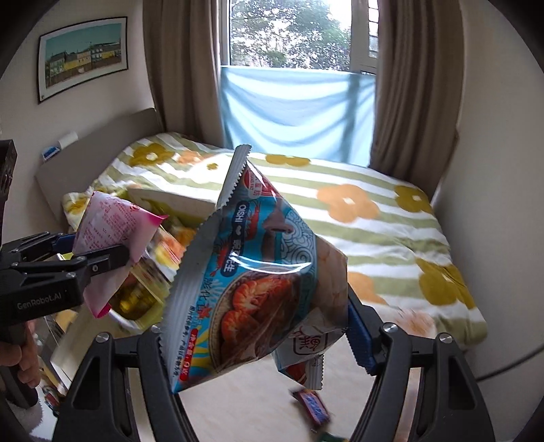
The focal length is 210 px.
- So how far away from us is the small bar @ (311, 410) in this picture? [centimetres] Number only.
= 18.4
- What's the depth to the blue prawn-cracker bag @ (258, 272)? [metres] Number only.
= 0.070
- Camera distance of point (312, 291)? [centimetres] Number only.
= 7.5
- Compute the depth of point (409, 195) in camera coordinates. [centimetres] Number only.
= 84.3
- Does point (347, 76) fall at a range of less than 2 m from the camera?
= Yes
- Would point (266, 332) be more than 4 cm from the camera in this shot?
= Yes
